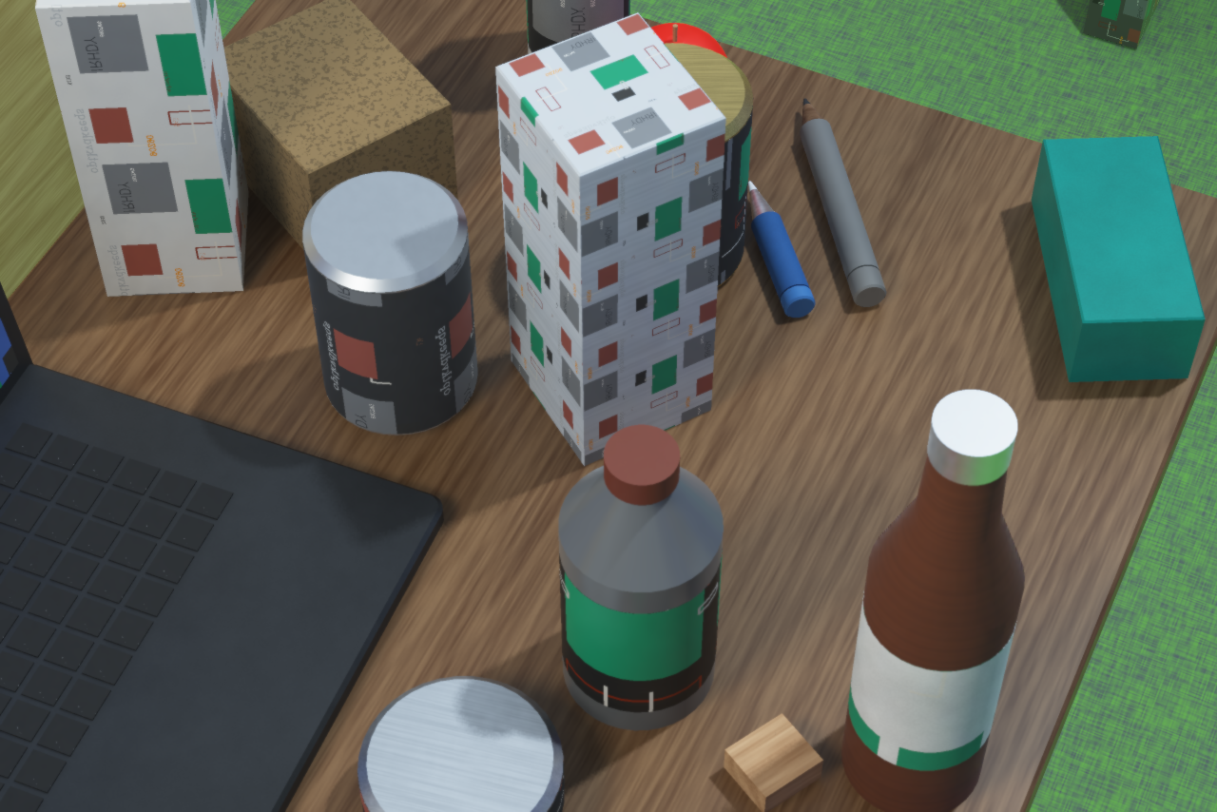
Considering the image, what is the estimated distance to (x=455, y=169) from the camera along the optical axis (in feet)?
4.080

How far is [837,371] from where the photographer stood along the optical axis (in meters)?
1.158

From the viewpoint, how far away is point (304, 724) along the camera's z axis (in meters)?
1.021

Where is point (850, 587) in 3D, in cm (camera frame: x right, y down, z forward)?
(10.9, 8.2, 107.9)

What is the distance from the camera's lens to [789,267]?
117.9cm

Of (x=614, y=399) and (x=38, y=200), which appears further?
(x=38, y=200)

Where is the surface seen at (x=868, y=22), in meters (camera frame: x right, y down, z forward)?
(0.294, -0.433, 2.699)

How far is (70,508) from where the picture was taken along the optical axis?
109.2cm

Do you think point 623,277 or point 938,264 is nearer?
point 623,277

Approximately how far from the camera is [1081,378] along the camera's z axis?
1150 mm

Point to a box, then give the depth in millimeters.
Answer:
[332, 110], 1171 millimeters

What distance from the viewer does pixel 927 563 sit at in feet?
2.900

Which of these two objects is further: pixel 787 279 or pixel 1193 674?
pixel 1193 674

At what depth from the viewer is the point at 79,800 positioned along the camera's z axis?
0.998 metres

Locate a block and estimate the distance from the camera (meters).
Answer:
(773, 763), 1.005 meters

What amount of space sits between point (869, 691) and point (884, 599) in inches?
2.50

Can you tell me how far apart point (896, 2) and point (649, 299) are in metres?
1.744

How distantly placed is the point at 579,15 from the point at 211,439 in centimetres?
30.0

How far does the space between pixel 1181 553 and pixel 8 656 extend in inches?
56.73
